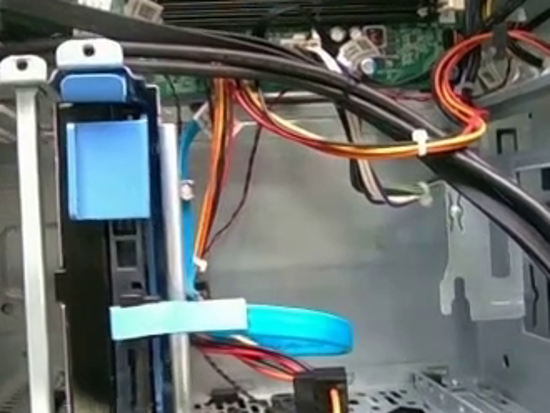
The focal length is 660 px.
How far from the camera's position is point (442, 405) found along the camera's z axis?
11.82 inches

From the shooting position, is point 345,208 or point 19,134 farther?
point 345,208

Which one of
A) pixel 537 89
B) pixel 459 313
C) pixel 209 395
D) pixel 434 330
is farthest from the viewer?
pixel 434 330

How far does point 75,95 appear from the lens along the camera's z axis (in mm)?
170

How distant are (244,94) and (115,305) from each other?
11.9 centimetres

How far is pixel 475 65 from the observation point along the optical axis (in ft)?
1.069

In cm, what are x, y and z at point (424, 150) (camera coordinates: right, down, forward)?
(5.3, -2.0, 24.6)

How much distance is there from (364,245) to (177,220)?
177mm

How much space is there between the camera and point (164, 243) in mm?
185

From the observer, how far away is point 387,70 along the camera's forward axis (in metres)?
0.333

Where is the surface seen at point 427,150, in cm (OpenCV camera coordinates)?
(5.5, -2.0, 24.6)

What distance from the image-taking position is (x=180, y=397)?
0.186m

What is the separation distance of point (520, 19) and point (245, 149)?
15.1 centimetres

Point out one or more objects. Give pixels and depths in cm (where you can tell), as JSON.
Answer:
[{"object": "light blue data cable", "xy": [237, 327]}, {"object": "red-and-yellow power plug", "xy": [314, 408], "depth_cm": 18.2}]

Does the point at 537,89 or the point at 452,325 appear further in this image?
the point at 452,325

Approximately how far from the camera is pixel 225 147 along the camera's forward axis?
261 millimetres

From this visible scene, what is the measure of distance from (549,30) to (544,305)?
142 millimetres

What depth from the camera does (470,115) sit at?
10.88 inches
